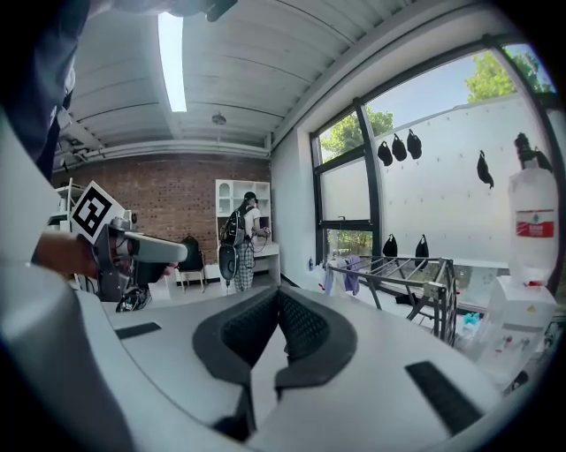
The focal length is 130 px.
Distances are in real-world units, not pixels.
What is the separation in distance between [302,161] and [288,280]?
2.061 meters

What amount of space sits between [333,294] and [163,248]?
1092 mm

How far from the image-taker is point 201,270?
199.6 cm

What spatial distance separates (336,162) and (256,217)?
1303mm

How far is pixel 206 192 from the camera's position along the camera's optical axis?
7.847ft

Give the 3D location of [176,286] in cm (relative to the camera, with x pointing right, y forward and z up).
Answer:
(-191.8, 197.2, -119.9)

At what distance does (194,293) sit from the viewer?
1876 mm

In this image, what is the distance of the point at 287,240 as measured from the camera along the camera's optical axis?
237.0cm

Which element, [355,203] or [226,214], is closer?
[355,203]

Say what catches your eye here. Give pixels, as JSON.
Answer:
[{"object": "rack", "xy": [398, 274]}]

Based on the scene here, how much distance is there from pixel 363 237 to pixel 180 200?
3.011 m

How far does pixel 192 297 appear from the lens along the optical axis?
69.73 inches

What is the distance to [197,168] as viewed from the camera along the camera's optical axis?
2.302 metres

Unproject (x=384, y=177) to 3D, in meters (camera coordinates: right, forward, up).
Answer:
(1.066, 1.126, 0.461)

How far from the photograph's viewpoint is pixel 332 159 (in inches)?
65.32

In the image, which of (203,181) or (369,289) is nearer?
(369,289)

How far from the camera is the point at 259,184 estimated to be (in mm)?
2550
